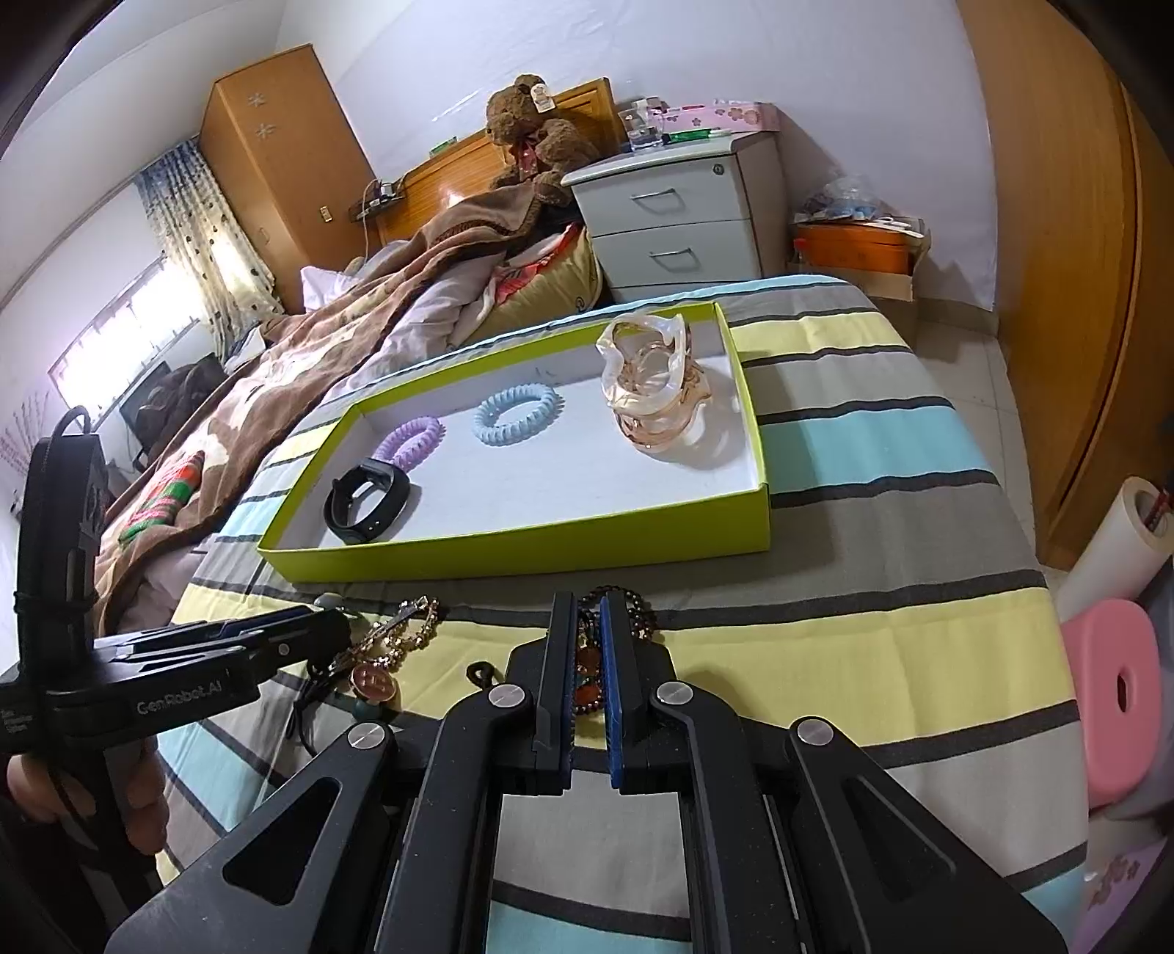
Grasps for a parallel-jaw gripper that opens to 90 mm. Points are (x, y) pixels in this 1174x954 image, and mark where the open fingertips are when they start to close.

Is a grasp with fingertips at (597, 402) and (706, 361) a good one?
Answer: Yes

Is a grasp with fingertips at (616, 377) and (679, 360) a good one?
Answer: No

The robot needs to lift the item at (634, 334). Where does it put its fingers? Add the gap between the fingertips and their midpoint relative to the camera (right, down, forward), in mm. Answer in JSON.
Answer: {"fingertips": [[594, 400], [721, 363]], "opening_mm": 69, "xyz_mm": [37, -57, 223]}

